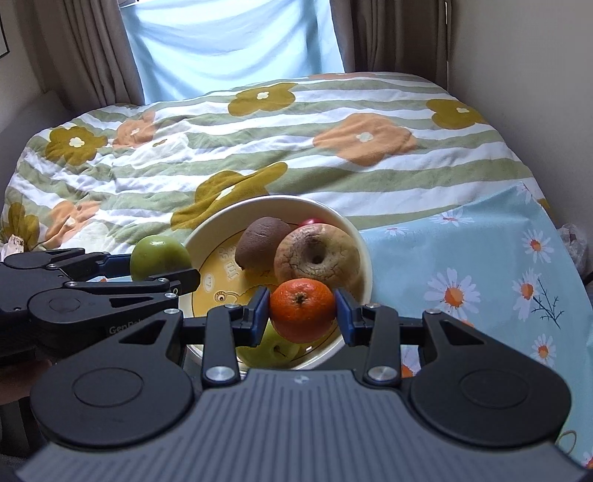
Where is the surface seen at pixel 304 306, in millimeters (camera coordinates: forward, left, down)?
(126, -2, 36)

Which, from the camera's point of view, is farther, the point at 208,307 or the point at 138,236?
the point at 138,236

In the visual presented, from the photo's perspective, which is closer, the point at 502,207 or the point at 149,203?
the point at 502,207

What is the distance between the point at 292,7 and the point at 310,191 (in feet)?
3.69

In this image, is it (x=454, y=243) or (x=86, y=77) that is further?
(x=86, y=77)

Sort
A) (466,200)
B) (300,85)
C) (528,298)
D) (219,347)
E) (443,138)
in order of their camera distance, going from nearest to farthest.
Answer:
(219,347) < (528,298) < (466,200) < (443,138) < (300,85)

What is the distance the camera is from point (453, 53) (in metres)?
0.98

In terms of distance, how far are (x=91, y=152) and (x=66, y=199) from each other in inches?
9.87

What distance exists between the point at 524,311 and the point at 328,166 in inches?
20.85

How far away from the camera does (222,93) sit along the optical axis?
106.9 cm

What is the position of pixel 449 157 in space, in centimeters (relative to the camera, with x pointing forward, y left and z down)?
(63.4, -39.4, -18.7)

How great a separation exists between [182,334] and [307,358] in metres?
0.14

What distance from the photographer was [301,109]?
34.98 inches

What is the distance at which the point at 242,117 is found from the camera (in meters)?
0.92

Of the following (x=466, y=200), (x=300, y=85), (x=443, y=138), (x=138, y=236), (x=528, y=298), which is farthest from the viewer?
(x=300, y=85)

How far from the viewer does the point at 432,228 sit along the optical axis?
11.94 inches

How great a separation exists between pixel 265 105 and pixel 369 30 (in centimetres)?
69.5

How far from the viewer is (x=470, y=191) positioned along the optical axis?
1.777ft

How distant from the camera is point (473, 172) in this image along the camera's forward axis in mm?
575

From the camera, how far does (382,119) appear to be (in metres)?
0.79

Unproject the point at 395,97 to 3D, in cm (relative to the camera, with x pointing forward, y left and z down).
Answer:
(90.5, -35.6, -48.8)

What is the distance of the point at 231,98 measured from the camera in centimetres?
101.4

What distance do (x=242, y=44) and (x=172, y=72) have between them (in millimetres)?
432
